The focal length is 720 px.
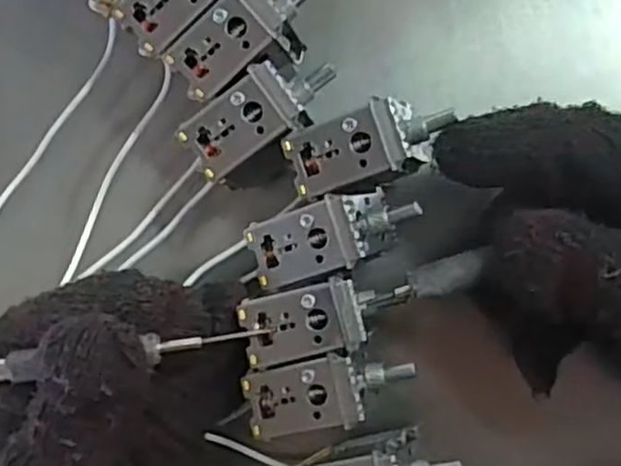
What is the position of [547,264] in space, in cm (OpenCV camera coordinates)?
(6.7, 0.9, 20.2)

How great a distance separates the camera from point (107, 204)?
0.288 m

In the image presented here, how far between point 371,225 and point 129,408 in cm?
9.3

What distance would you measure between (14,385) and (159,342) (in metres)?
0.044

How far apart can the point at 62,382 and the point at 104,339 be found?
0.052 feet

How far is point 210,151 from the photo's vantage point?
23.5cm

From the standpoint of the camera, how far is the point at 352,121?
0.737 ft

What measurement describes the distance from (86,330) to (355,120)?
0.102 meters

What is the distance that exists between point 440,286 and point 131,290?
0.313 feet

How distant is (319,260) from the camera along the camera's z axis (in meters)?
0.226

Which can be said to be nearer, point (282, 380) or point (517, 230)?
point (517, 230)

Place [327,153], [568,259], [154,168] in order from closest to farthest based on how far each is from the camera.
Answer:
1. [568,259]
2. [327,153]
3. [154,168]

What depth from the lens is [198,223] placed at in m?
0.296

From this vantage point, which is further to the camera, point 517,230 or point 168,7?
point 168,7

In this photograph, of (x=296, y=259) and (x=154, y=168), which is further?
(x=154, y=168)

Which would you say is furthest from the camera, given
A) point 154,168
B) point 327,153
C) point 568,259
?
point 154,168

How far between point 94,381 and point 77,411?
0.039 feet

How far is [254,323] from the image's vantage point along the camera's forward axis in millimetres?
230

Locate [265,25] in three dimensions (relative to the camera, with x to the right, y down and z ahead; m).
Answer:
(-0.014, -0.066, 0.229)

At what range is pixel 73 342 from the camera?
0.203 meters

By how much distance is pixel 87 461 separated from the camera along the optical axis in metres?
0.205

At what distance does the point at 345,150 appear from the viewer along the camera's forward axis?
0.226 meters

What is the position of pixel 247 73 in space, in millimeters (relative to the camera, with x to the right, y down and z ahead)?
(-20, -51, 231)
